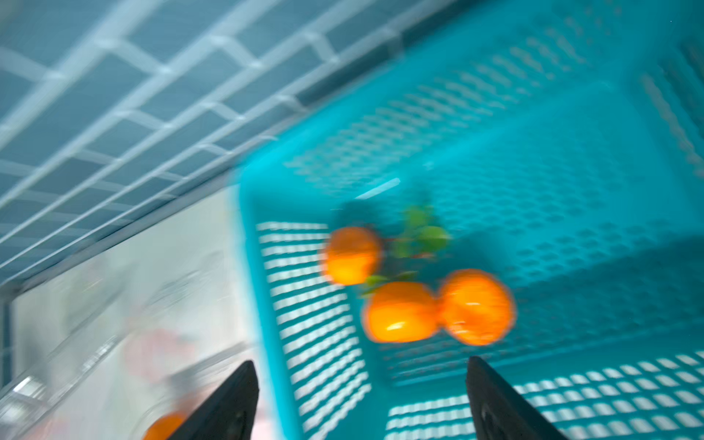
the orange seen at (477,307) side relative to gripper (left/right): right
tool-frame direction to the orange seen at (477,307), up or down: down
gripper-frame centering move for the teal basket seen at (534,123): right 16.3 cm, up 6.6 cm
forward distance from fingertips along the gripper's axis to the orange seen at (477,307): 8.5 cm
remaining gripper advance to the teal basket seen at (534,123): 18.2 cm
